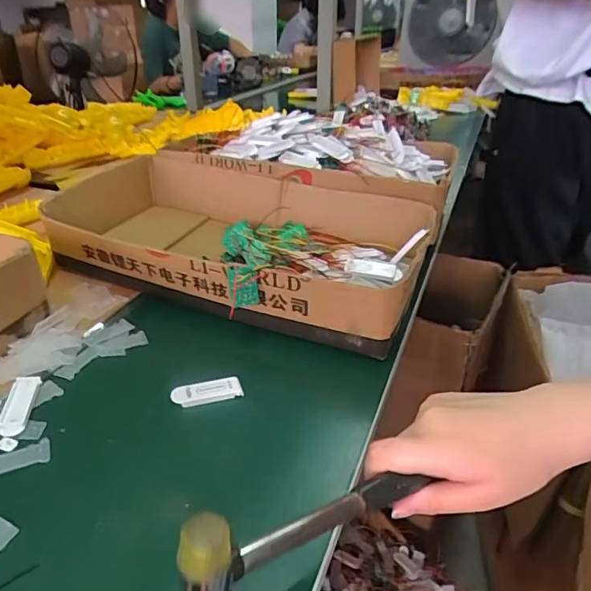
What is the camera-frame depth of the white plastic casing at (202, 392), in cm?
40.3
